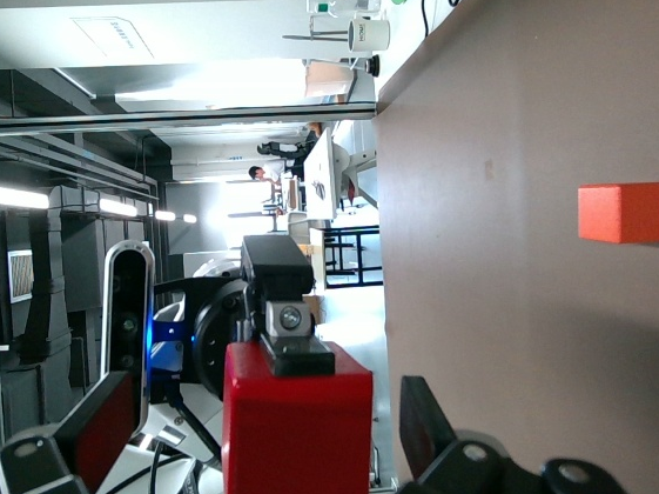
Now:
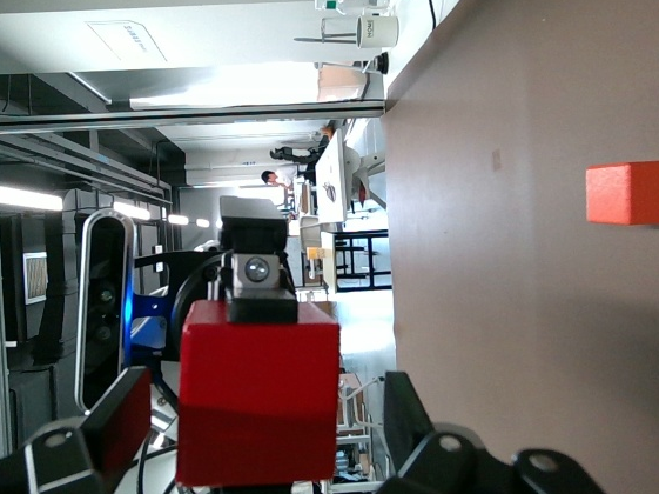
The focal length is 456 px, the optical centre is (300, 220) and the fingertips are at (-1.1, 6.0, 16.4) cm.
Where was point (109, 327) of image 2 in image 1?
[133, 356]
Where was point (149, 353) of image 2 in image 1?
[168, 377]
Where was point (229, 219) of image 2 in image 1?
[260, 267]
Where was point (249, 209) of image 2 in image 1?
[276, 255]
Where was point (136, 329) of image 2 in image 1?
[154, 353]
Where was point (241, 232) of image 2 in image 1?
[271, 279]
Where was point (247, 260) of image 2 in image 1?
[281, 309]
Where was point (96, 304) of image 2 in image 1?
[119, 332]
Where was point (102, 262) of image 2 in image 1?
[124, 293]
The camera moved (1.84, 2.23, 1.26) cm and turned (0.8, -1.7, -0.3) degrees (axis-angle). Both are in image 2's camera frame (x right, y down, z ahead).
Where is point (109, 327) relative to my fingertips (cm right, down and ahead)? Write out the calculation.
Match in image 1: (133, 356)
Lens distortion: small
With the camera's turn undone = (133, 356) rotated by (-0.8, 1.7, 0.3) degrees = (147, 361)
Disparity in x = 147 − 109 = 38 px
Pixels from centre = 147 − 300 = -153 px
Depth = (focal length × move right − pixels from centre × move ahead) / disparity = (456 × 1.84 − (-153) × 1.26) / 38 = (839.04 − (-192.78)) / 38 = 1031.82 / 38 = 27.2 cm
Right of the camera = (x − centre x) × depth / focal length = (109 − 300) × 27.2 / 456 = -11.4 cm
Down from the camera = (y − centre y) × depth / focal length = (327 − 220) × 27.2 / 456 = 6.4 cm
From the fingertips = (right, down, depth) − fingertips = (-11.4, 6.4, 27.2) − (-1.1, 6.0, 16.4) = (-10.3, 0.4, 10.8) cm
Between the fingers? no
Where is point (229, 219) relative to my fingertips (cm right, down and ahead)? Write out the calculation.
Match in image 1: (260, 267)
Lens distortion: small
With the camera's turn undone = (260, 267) rotated by (-0.8, 1.7, 0.3) degrees = (273, 273)
Disparity in y = 273 − 219 = 54 px
Pixels from centre = 273 − 220 = 53 px
Depth = (focal length × move down − pixels from centre × move ahead) / disparity = (456 × 2.23 − 53 × 1.26) / 54 = (1016.88 − 66.78) / 54 = 950.1 / 54 = 17.6 cm
Right of the camera = (x − centre x) × depth / focal length = (229 − 300) × 17.6 / 456 = -2.7 cm
Down from the camera = (y − centre y) × depth / focal length = (219 − 220) × 17.6 / 456 = 0.0 cm
From the fingertips = (right, down, depth) − fingertips = (-2.7, 0.0, 17.6) − (-1.1, 6.0, 16.4) = (-1.6, -6.0, 1.2) cm
Between the fingers? no
